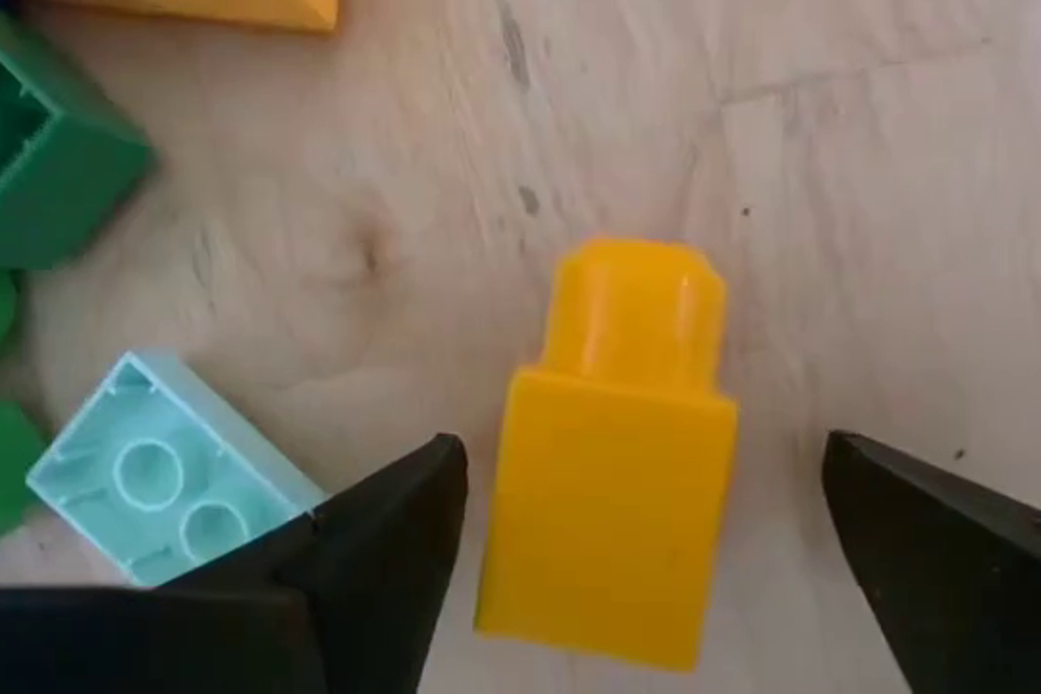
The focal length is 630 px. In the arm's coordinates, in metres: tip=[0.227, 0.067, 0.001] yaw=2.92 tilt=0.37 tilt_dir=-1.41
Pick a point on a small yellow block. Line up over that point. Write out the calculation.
Small yellow block: pixel (615, 482)
Spot straight below the gripper: (644, 457)
Error right in the image ~ -0.001 m
Error up in the image ~ 0.002 m
Image right, in the arm's axes = (cos(yaw), sin(yaw)) = (cos(2.92), sin(2.92)) = (-0.976, 0.220)
Image up, in the arm's axes = (-sin(yaw), cos(yaw)) = (-0.220, -0.976)
Move = error right * image right + error up * image up = -0.001 * (-0.976, 0.220) + 0.002 * (-0.220, -0.976) = (0.001, -0.002) m
Goal = tip + move = (0.227, 0.067) + (0.001, -0.002) = (0.228, 0.065) m
Length of the move = sqrt(0.001**2 + (-0.002)**2) = 0.002 m
Lined up before moving (within 0.02 m)? 0.002 < 0.02, so yes
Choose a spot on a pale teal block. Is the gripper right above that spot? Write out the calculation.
Pale teal block: pixel (157, 475)
Spot straight below the gripper: (644, 457)
Error right in the image ~ -0.090 m
Error up in the image ~ -0.005 m
Image right, in the arm's axes = (cos(yaw), sin(yaw)) = (cos(2.92), sin(2.92)) = (-0.976, 0.220)
Image up, in the arm's axes = (-sin(yaw), cos(yaw)) = (-0.220, -0.976)
Move = error right * image right + error up * image up = -0.090 * (-0.976, 0.220) + (-0.005) * (-0.220, -0.976) = (0.089, -0.015) m
Goal = tip + move = (0.227, 0.067) + (0.089, -0.015) = (0.316, 0.052) m
Length of the move = sqrt(0.089**2 + (-0.015)**2) = 0.090 m
Lined up (within 0.02 m)? 0.090 >= 0.02, so no
